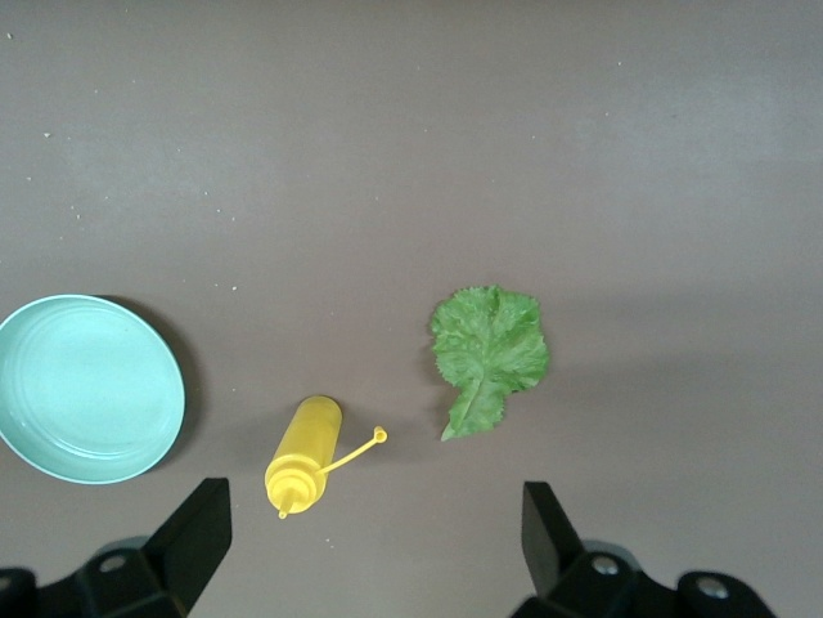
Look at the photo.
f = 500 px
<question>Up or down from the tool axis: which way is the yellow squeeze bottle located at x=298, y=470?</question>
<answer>down</answer>
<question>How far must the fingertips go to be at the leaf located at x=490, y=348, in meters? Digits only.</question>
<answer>0.348</answer>
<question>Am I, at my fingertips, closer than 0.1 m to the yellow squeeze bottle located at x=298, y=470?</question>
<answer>No.</answer>
